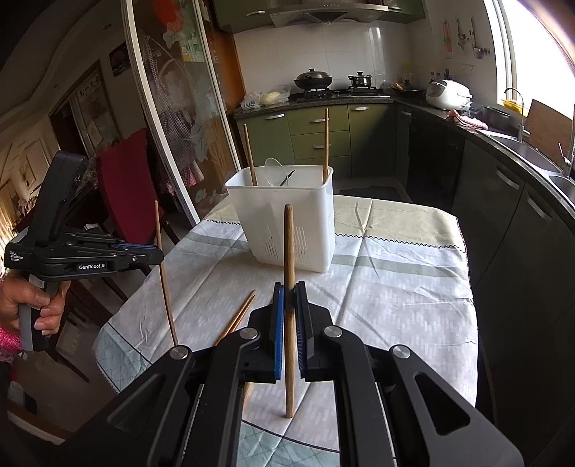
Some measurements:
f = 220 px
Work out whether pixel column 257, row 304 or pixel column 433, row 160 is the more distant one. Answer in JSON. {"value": "pixel column 433, row 160"}
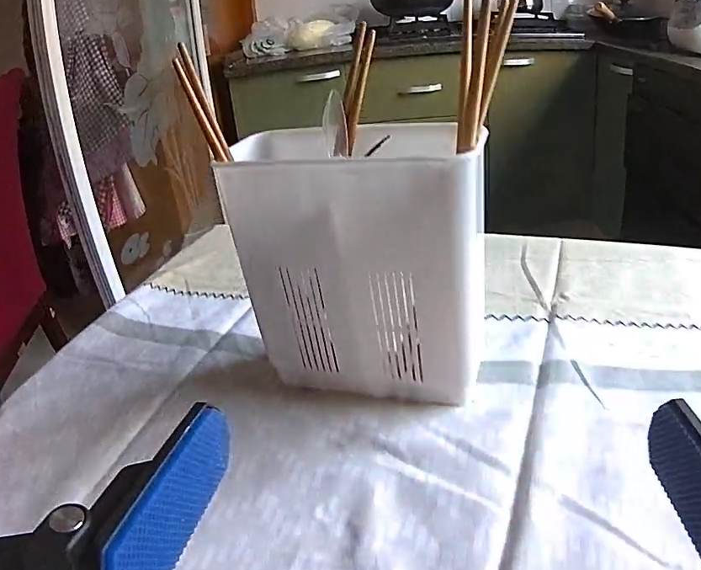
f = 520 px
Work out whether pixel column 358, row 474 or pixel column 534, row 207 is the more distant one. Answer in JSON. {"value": "pixel column 534, row 207"}
